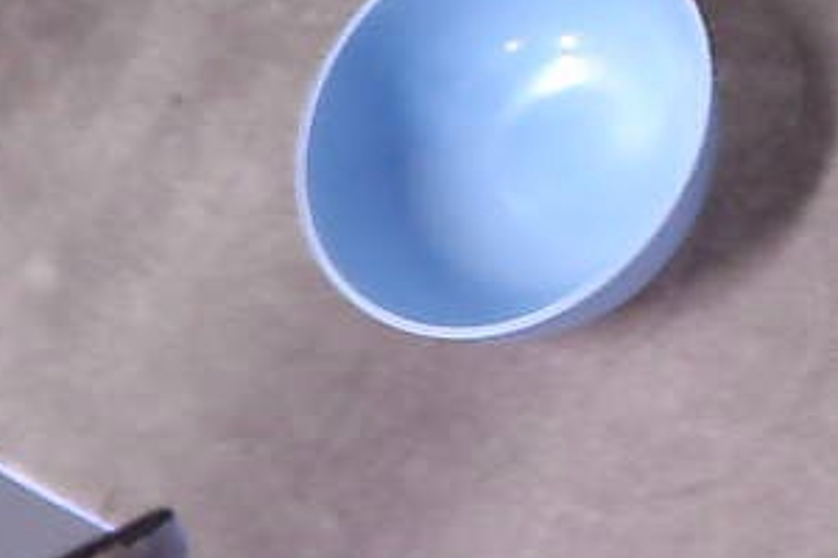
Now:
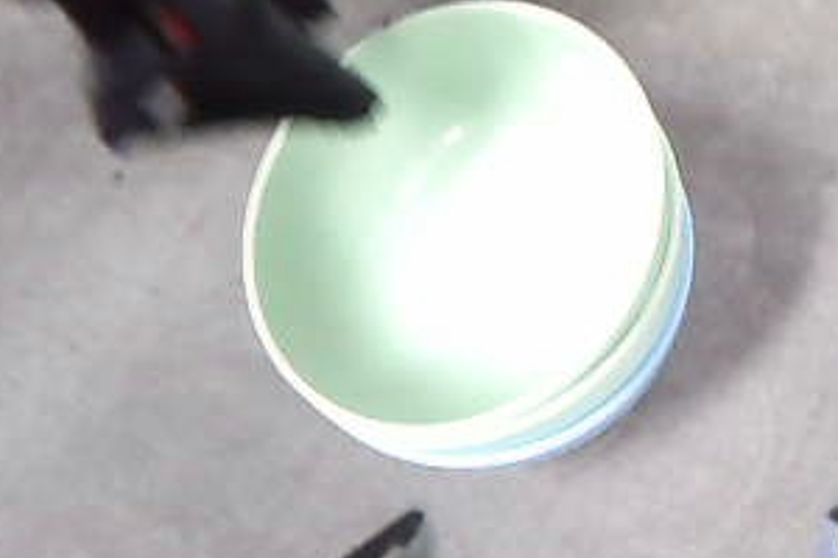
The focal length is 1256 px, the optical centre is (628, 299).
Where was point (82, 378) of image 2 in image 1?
[151, 301]
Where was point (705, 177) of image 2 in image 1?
[749, 22]
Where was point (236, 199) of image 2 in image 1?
[284, 110]
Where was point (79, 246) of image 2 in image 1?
[145, 173]
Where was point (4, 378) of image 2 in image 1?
[84, 307]
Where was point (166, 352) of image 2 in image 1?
[225, 268]
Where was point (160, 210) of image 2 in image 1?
[215, 128]
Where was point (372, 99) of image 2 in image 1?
moved
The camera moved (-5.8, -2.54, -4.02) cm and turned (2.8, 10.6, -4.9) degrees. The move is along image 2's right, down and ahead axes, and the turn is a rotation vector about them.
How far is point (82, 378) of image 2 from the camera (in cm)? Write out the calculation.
Match in image 1: (151, 301)
Lens distortion: small
Corrected for the turn = (151, 301) rotated by (-2.8, -10.6, 4.9) degrees = (-140, 310)
Shift in x = -140 - 82 = -222 px
Pixels from centre = -140 - 628 = -768 px
Depth = (focal length * move right - pixels from centre * move ahead) / shift = (1256 * (-5.8) - (-768) * (-4.02)) / (-222) = (-7284.8 - 3087.36) / (-222) = -10372.16 / (-222) = 46.7 cm
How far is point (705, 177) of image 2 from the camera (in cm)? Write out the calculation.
Match in image 1: (749, 22)
Lens distortion: small
Corrected for the turn = (749, 22) rotated by (-2.8, -10.6, 4.9) degrees = (537, 88)
Shift in x = 537 - 705 = -168 px
Pixels from centre = 537 - 628 = -91 px
Depth = (focal length * move right - pixels from centre * move ahead) / shift = (1256 * (-5.8) - (-91) * (-4.02)) / (-168) = (-7284.8 - 365.82) / (-168) = -7650.62 / (-168) = 45.5 cm
